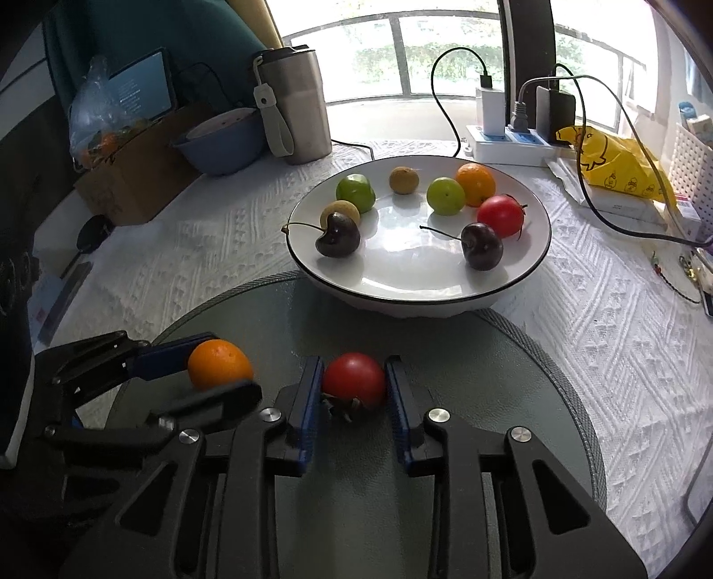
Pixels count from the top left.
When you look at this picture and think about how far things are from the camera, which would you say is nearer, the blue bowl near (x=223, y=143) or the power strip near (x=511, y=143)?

The power strip

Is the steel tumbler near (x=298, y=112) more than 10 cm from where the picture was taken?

Yes

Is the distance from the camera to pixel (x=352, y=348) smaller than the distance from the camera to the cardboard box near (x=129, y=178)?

Yes

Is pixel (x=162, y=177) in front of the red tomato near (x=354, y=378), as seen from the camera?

No

